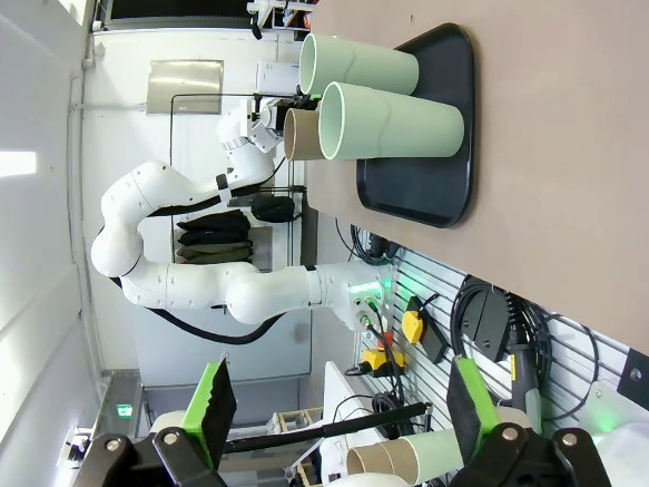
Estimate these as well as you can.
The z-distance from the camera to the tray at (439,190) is 0.516 m.
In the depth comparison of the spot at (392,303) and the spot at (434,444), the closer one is the spot at (434,444).
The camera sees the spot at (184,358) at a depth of 4.062 m.
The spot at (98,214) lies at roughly 3.927 m from the camera.
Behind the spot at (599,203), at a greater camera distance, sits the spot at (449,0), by 0.169 m.
